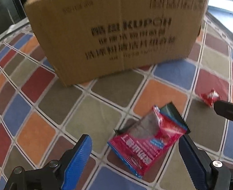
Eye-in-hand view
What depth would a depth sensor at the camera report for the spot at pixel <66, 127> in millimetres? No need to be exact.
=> 188
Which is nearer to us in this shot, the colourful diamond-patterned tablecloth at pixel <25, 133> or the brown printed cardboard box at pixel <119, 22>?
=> brown printed cardboard box
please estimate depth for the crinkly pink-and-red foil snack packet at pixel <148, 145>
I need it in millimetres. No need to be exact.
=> 139
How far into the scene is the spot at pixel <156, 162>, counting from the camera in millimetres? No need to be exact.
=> 151
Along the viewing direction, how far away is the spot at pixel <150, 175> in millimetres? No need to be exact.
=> 143
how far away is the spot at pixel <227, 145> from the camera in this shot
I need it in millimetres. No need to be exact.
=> 142
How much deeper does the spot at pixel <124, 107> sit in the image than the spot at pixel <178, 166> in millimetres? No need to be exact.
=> 50
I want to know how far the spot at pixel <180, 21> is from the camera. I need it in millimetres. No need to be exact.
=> 149
